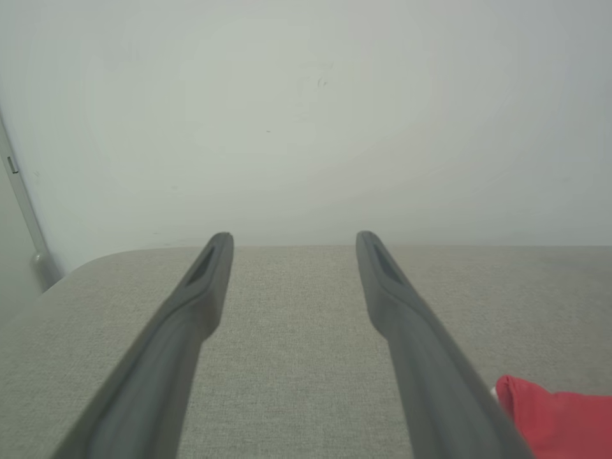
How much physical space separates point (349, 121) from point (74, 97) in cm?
54.7

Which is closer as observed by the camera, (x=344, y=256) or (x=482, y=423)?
(x=482, y=423)

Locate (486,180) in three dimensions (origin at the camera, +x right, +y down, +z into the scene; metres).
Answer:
(0.390, -0.107, 0.665)

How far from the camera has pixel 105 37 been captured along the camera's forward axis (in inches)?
21.64

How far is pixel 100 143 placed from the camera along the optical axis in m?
0.64

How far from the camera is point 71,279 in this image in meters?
0.45

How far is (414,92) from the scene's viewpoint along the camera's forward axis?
59.1cm

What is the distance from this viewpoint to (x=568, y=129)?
617 mm

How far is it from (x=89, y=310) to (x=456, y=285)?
1.470ft

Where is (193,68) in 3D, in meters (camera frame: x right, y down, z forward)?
(-0.212, -0.304, 0.575)

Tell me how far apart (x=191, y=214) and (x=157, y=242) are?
120mm

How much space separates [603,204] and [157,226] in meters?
1.03

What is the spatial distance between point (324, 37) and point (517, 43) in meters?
0.36

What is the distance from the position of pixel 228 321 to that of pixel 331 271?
156 millimetres

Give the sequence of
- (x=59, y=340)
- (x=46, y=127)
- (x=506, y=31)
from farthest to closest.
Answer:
(x=46, y=127), (x=506, y=31), (x=59, y=340)

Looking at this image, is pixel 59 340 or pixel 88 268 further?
pixel 88 268

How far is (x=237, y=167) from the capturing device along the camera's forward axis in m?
0.66

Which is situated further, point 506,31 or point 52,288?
point 506,31

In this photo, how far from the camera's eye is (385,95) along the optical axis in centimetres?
59.4

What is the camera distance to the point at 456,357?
0.204 ft

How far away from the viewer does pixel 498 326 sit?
0.33 metres

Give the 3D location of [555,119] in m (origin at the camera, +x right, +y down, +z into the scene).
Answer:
(0.506, -0.223, 0.610)

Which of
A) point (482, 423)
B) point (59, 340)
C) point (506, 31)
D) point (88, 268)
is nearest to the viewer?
point (482, 423)
